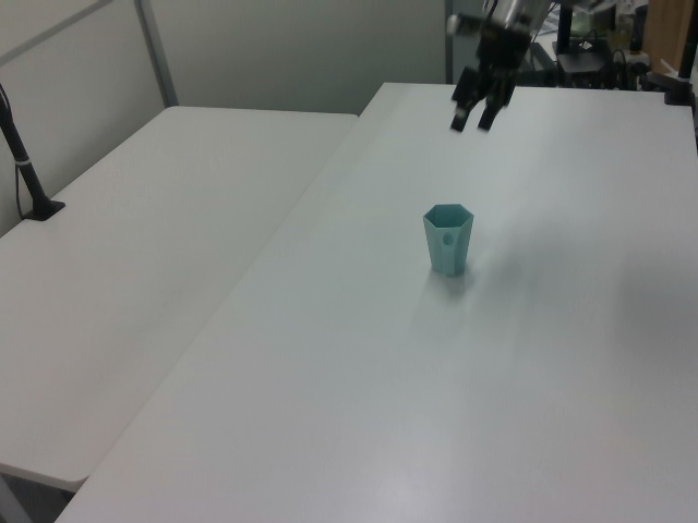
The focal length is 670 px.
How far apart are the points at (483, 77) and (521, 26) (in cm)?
9.2
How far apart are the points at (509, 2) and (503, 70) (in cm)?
11.2
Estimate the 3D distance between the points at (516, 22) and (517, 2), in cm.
2.7
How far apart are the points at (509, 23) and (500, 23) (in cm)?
2.3
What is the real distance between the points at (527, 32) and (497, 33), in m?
0.044
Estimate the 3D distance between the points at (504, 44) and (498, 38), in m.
0.012
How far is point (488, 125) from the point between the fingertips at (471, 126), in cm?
4.3
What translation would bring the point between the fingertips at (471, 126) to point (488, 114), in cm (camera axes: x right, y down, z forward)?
3.2, -2.5, 2.3
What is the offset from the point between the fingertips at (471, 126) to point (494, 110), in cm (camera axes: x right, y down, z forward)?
4.1, -3.1, 1.4
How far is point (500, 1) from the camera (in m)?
0.998
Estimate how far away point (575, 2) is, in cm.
88.0
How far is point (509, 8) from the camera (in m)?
0.990
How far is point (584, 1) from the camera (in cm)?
87.5
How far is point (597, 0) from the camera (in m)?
0.902
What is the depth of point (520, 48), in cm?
102.2
